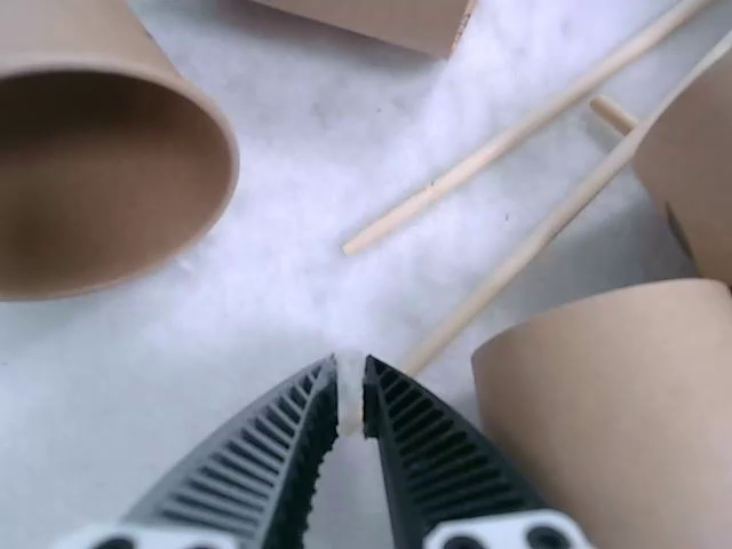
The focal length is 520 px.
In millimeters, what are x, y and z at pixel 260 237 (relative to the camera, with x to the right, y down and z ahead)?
(-31, -11, 153)

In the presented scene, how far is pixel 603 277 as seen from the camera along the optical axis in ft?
0.465

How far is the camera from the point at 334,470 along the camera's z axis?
138 mm

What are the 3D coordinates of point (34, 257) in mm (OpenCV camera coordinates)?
(-84, -4, 132)

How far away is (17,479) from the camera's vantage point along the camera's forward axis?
0.472 ft

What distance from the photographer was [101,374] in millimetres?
148

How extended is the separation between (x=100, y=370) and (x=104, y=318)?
0.015m

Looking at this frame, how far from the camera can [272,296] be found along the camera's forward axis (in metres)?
0.149

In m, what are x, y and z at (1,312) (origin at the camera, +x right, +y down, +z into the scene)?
(-0.109, 0.012, 0.155)

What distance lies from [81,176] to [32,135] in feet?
0.059

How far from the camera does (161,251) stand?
0.479 ft

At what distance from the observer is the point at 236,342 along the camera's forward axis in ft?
0.482

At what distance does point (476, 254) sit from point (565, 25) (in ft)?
0.254

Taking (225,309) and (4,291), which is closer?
(4,291)

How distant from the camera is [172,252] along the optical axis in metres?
0.146

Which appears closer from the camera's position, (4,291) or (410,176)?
(4,291)

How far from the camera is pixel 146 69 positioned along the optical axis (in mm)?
90

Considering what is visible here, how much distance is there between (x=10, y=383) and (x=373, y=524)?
0.111 metres

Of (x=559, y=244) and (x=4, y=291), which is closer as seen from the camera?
(x=4, y=291)

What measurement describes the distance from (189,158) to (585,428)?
0.378 ft

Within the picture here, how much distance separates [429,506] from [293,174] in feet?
0.339
